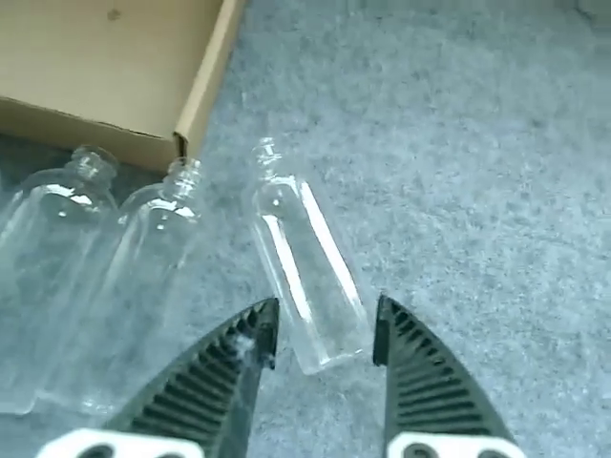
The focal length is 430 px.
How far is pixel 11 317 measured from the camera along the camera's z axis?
183 millimetres

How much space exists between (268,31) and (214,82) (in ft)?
0.235

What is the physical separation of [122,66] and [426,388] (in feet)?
0.749

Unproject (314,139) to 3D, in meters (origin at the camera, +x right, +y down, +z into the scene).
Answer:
(-0.001, -0.051, 0.245)

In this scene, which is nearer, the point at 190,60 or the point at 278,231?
the point at 278,231

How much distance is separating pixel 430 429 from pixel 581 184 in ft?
0.839

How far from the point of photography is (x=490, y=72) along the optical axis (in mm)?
296

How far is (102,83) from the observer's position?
22.8cm

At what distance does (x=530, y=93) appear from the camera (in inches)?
11.68

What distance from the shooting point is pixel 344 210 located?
0.234m

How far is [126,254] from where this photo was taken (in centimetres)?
20.1

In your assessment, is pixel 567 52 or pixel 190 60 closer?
pixel 190 60

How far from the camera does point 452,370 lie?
0.311 ft

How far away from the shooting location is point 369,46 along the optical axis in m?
0.280

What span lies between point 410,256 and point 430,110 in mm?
100

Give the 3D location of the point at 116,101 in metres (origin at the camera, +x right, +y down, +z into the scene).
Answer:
(-0.104, -0.067, 0.226)

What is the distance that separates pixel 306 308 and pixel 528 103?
21.0cm

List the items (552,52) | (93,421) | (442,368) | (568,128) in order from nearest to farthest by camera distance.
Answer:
1. (442,368)
2. (93,421)
3. (568,128)
4. (552,52)

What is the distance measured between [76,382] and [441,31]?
300mm

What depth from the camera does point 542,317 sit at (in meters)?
0.237

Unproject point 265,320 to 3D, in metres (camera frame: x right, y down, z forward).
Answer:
(-0.013, 0.024, 0.114)

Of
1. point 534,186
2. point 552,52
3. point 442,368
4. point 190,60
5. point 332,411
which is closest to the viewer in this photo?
point 442,368
